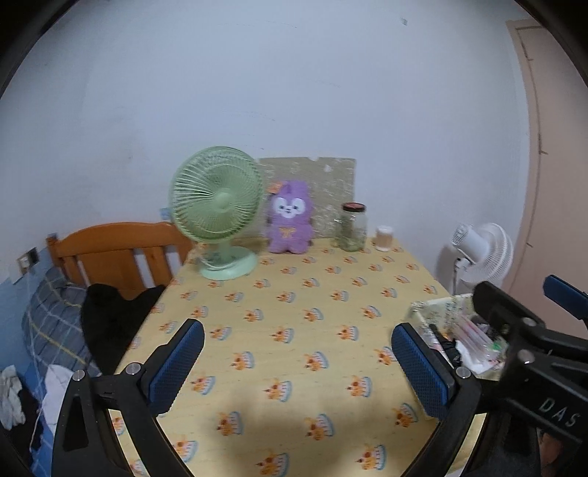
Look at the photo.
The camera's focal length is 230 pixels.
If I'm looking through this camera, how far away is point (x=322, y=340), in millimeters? 378 millimeters
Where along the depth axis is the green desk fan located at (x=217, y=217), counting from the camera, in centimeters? 45.2 centimeters
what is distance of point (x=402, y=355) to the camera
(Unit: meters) 0.095 meters
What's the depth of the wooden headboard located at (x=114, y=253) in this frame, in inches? 28.3 inches
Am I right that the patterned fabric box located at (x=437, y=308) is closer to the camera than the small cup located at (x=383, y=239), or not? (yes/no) yes
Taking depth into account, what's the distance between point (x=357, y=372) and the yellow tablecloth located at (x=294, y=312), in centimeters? 18.4 centimeters
